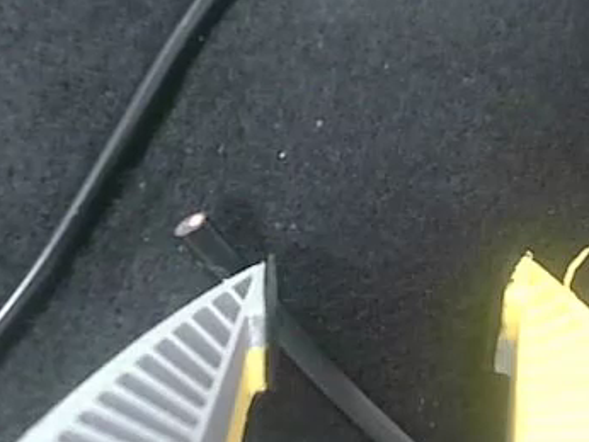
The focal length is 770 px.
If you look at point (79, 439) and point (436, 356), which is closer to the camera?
point (79, 439)

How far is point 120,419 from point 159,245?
0.112 ft

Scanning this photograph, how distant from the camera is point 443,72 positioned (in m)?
0.120

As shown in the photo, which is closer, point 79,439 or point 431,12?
point 79,439

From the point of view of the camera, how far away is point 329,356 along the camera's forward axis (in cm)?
12.7

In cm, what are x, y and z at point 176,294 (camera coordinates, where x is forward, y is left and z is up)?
(12.3, 1.8, -1.1)

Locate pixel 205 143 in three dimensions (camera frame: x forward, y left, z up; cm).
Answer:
(11.9, 1.4, 1.2)

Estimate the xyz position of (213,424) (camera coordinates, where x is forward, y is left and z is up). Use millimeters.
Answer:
(95, 10, -24)

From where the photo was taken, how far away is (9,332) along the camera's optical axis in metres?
0.122

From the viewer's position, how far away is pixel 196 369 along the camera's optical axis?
10.1cm

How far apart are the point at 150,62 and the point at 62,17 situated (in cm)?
1.4

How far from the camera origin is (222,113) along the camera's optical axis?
0.119 metres

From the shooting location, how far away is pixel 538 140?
0.123 metres

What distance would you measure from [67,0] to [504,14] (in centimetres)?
6.6

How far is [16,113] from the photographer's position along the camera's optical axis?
0.116 meters

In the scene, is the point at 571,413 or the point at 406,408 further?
the point at 406,408

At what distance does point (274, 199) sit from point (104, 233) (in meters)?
0.026

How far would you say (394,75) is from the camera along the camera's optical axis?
119 mm

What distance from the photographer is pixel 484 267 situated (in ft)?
0.415

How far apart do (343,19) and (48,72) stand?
0.144 feet
